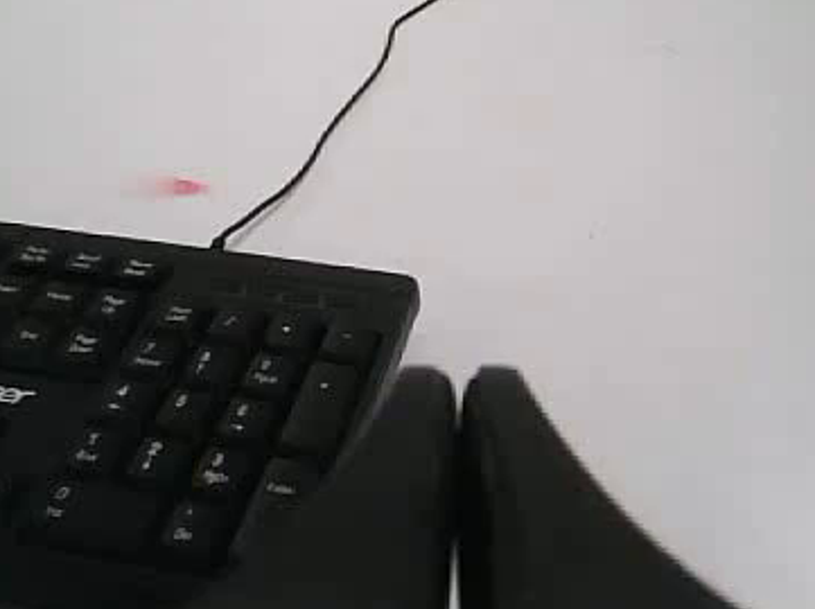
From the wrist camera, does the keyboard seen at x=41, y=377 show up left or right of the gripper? left
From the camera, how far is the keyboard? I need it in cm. approximately 35.3 cm
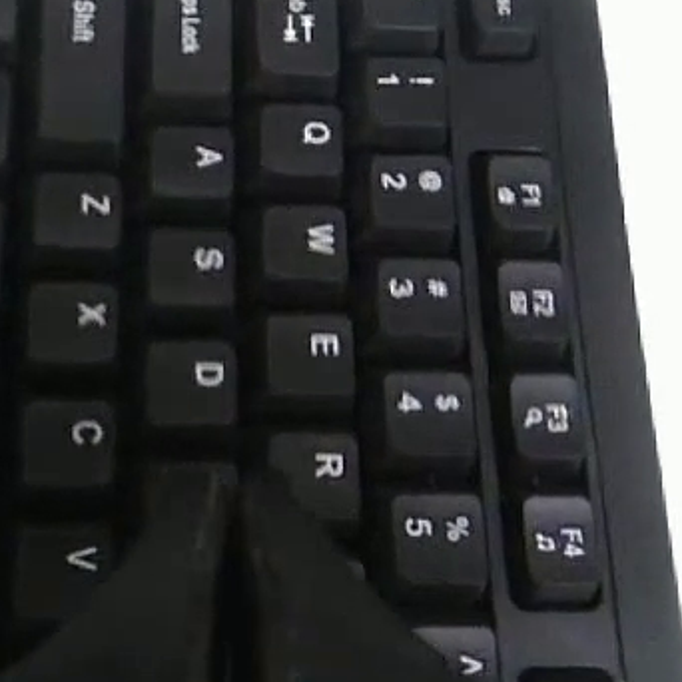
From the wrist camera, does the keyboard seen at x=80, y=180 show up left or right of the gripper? left
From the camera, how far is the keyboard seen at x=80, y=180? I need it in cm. approximately 16.5 cm
